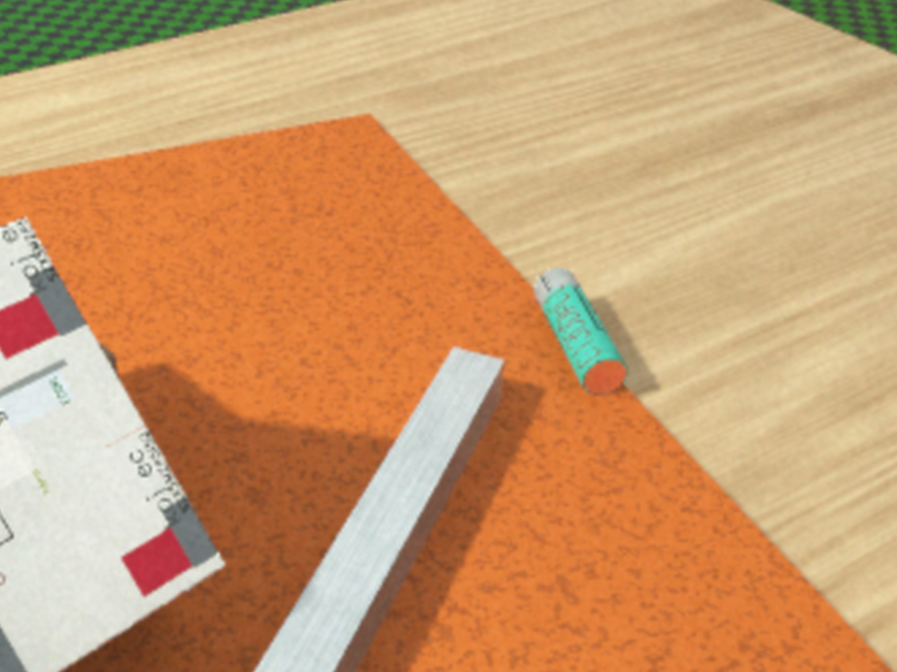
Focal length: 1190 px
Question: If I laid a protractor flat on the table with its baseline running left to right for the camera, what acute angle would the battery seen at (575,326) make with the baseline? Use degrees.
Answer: 76

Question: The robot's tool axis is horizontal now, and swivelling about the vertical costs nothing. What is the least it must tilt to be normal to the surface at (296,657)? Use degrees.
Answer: 90

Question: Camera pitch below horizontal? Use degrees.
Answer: 36

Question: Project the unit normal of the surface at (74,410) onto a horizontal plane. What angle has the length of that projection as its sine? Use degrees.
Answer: 44

